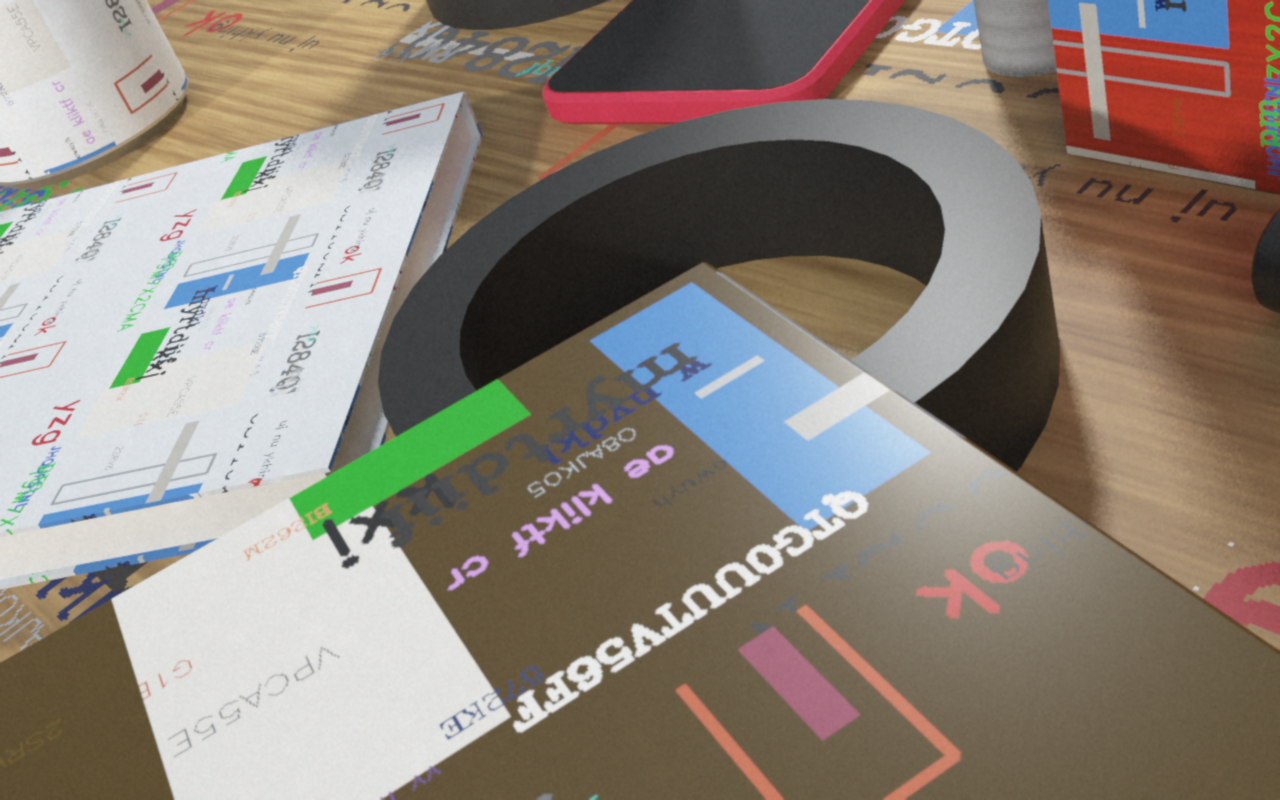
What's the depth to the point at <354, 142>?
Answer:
322 millimetres
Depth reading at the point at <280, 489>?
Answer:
226 millimetres
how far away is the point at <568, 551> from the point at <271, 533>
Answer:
32 millimetres
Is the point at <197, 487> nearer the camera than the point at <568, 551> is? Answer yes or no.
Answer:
no
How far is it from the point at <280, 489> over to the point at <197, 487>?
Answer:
14 millimetres
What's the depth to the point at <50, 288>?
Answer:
308 millimetres
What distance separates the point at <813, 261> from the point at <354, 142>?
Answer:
126 millimetres
